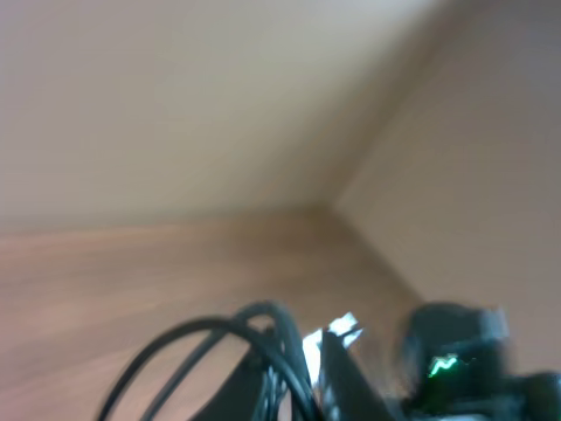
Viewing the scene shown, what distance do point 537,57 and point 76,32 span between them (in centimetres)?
85.8

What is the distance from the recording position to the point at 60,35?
0.439 metres

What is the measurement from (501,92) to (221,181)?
65.5 centimetres

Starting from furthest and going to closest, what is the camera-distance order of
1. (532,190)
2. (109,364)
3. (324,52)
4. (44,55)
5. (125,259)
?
(532,190) > (324,52) > (125,259) > (109,364) > (44,55)

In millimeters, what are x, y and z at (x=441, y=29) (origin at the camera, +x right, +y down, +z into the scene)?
(382, -429, 873)

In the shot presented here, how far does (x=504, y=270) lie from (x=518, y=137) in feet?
0.996

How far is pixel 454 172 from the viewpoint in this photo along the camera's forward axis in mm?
908

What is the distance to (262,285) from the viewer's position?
0.756 meters

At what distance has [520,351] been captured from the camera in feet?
2.660

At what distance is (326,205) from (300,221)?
0.470 ft

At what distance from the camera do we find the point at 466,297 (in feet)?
2.949

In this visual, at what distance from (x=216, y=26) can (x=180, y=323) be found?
1.462 ft

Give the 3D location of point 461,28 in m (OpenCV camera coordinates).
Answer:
(0.429, -0.432, 0.869)

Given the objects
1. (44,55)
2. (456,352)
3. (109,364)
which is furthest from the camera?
(109,364)

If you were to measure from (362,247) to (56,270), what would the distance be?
2.456 feet

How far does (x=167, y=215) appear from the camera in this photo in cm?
75.8

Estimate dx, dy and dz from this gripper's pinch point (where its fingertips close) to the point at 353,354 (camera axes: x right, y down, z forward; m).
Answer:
(0.136, 0.243, 0.622)

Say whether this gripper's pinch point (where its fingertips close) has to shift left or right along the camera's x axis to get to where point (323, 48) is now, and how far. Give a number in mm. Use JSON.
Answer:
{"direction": "right", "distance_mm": 74}

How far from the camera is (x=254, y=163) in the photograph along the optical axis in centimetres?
80.3

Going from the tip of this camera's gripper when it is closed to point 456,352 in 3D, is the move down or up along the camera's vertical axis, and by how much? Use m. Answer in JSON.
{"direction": "down", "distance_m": 0.064}

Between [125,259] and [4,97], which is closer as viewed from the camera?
[4,97]

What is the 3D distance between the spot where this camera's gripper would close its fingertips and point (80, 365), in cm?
49.6

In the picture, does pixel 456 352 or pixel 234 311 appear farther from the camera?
pixel 234 311

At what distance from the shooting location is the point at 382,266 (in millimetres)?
1036

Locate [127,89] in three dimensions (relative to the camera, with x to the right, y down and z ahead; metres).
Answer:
(-0.208, -0.166, 0.532)

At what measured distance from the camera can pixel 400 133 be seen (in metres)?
0.996

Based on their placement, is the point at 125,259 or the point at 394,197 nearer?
the point at 125,259
